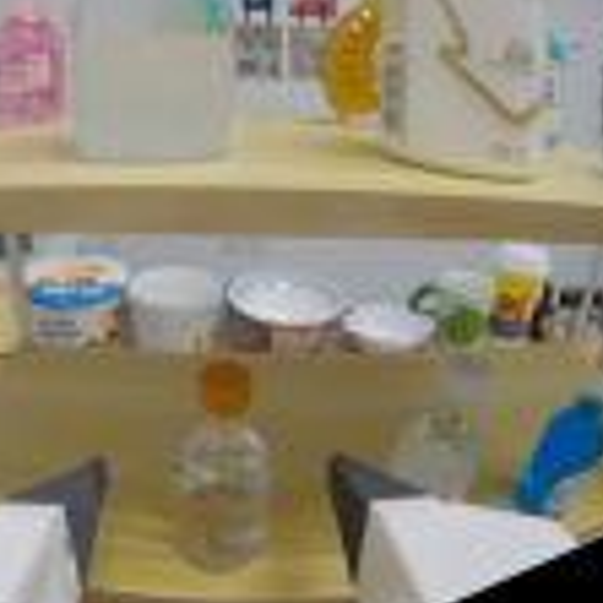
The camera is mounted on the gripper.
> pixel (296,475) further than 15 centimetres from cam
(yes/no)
Yes
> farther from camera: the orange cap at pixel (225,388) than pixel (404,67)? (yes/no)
Yes
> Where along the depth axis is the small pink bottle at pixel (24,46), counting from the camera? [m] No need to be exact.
0.17 metres, roughly.
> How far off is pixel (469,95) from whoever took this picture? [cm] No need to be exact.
I'd say 11 centimetres.
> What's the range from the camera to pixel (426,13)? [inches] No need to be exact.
Approximately 4 inches.
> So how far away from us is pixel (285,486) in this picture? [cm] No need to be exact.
Approximately 23 centimetres.
